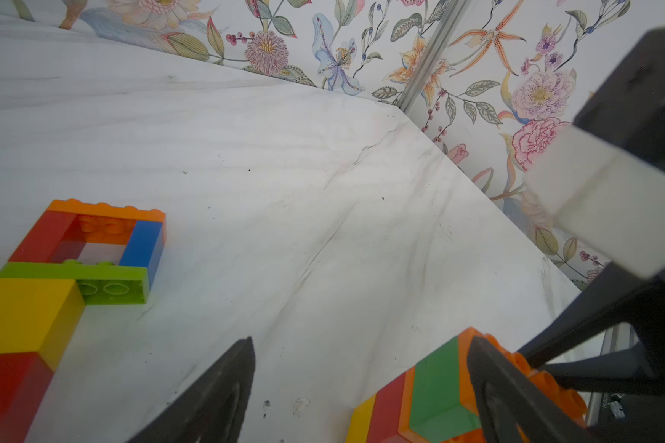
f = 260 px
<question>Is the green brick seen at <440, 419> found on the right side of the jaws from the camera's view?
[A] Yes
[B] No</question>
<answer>A</answer>
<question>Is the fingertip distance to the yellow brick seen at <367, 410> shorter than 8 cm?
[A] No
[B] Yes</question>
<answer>A</answer>
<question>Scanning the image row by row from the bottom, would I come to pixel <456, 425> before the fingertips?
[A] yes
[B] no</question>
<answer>A</answer>
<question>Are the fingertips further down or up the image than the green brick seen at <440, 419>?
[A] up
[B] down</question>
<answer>A</answer>
